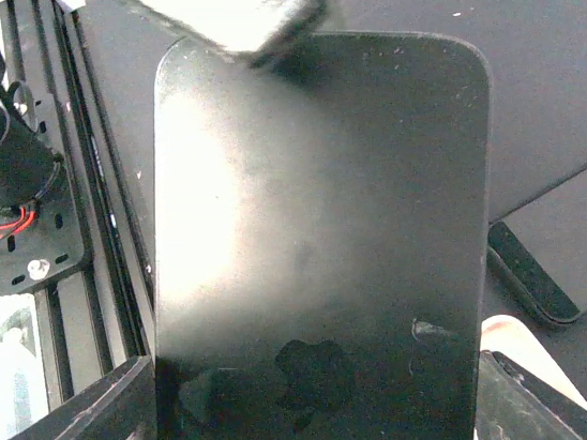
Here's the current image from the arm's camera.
Measured from the camera, the closer of the black phone at pixel (316, 218) and point (548, 426) is point (548, 426).
The camera is separated from the dark handset at pixel (580, 231) by 25 centimetres.
Depth-wise, of point (98, 236) and point (325, 207), the nearer is point (325, 207).
